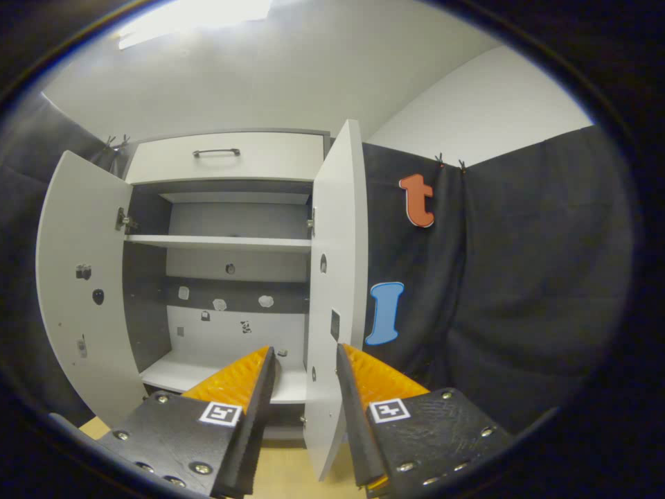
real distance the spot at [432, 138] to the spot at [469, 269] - 1177 mm
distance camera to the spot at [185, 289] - 665 mm
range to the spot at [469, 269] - 891 mm
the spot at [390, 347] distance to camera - 867 mm
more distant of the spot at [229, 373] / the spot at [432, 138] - The spot at [432, 138]
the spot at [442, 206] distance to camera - 955 mm
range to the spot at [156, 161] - 397 mm
